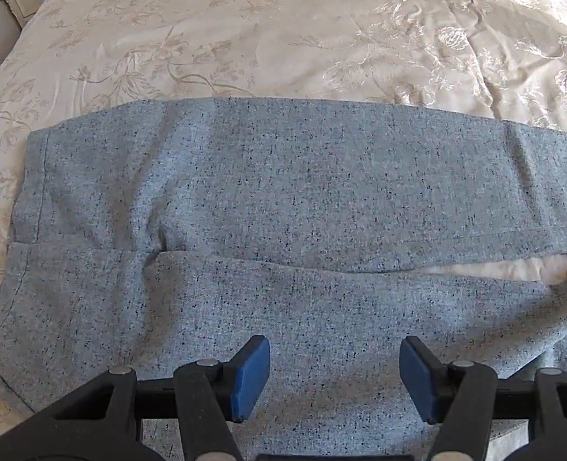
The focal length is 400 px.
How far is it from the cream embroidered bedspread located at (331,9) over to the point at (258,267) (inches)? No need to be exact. Approximately 17 inches
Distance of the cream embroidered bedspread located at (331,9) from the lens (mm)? Approximately 539 millimetres
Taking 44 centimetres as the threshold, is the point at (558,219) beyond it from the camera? No
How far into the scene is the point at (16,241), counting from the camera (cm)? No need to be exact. Approximately 39 centimetres
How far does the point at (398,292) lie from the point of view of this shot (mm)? Approximately 310 millimetres
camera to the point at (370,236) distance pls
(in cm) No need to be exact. Approximately 36 centimetres
